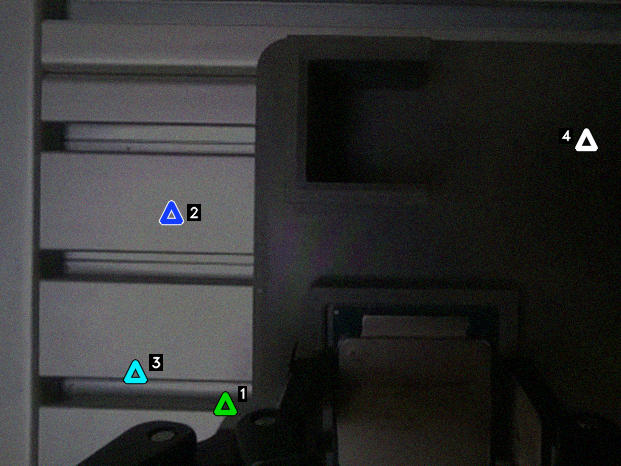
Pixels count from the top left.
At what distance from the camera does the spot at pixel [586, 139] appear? 6.2 inches.
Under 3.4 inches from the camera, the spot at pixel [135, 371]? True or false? False.
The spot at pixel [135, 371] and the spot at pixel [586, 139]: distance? 6.1 inches.
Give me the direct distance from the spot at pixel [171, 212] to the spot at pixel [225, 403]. 2.4 inches.
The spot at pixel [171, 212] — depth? 7.1 inches.
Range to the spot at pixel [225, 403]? 7.2 inches.
